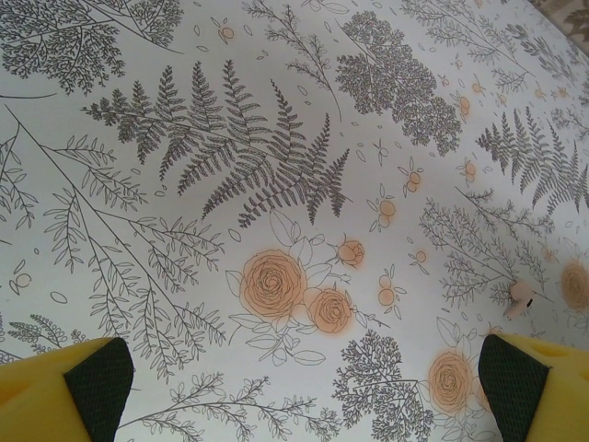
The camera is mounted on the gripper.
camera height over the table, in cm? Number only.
20.2
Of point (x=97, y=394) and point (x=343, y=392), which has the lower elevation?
point (x=343, y=392)
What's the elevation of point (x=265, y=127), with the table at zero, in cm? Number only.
0.0
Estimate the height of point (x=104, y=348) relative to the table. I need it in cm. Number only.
10.0
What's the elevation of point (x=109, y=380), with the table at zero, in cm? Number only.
9.8
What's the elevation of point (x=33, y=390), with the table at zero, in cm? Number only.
11.6
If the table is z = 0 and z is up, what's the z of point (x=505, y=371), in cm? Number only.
13.9
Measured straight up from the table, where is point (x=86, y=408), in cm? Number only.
10.5
